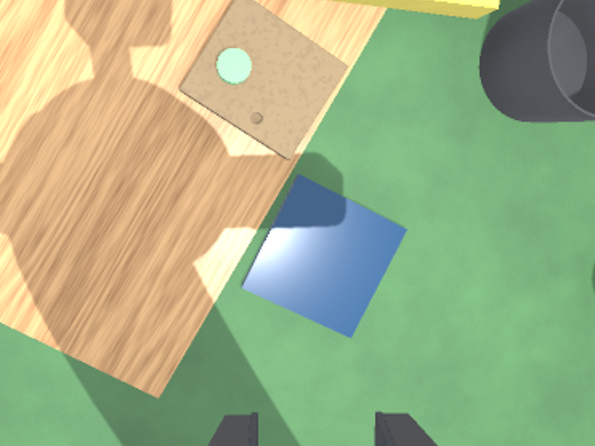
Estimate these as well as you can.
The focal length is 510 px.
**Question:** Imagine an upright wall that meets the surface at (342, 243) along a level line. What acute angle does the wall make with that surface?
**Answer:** 90 deg

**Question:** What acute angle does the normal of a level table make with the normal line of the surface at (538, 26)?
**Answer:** 90 deg

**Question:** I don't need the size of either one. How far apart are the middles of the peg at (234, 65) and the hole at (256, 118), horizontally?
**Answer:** 1 in

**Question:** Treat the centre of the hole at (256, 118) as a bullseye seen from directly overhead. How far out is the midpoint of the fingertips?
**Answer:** 3 in

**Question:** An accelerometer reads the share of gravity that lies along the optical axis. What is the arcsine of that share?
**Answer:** 77 deg

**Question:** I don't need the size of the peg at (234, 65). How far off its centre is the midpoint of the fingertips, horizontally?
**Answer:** 4 in

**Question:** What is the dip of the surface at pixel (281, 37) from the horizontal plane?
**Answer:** 0 deg

